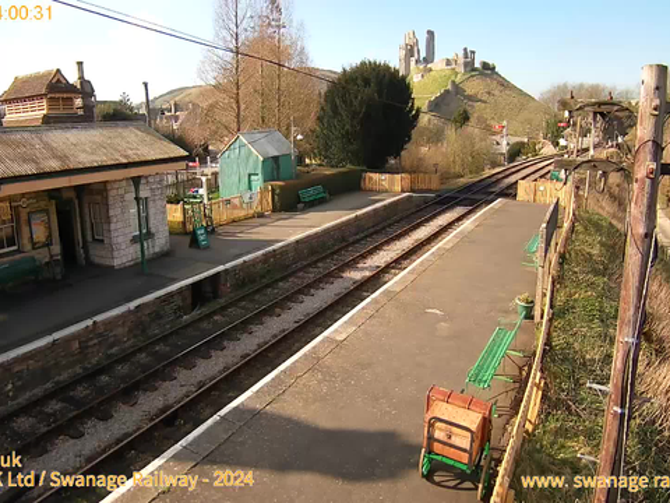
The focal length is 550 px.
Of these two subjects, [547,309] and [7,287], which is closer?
[547,309]

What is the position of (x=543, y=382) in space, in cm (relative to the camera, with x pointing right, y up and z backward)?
(272, -170, -725)

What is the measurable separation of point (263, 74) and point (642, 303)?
1343 inches

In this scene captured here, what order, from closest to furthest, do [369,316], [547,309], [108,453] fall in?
[108,453] < [547,309] < [369,316]

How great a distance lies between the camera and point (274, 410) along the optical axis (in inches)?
295

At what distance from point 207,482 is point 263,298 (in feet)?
27.1

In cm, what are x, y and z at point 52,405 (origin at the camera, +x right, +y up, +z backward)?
(-469, -256, -911)

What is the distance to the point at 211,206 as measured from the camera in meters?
19.7

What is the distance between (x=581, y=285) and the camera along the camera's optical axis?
482 inches

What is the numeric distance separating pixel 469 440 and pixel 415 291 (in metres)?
7.02

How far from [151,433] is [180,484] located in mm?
2396

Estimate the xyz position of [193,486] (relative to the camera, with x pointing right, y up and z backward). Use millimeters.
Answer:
(-1540, -2555, -5989)

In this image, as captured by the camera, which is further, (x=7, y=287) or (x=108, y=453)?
(x=7, y=287)

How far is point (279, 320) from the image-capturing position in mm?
12662

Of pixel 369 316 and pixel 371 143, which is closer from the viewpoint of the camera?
pixel 369 316

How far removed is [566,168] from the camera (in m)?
5.35

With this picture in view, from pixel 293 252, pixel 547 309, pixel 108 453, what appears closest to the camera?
pixel 108 453

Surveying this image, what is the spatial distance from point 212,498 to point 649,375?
21.4ft

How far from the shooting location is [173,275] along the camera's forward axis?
45.5 feet

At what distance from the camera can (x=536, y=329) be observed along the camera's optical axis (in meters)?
10.4

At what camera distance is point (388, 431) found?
23.1 ft

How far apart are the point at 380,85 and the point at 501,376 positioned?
2623cm

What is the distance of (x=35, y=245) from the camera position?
13204mm
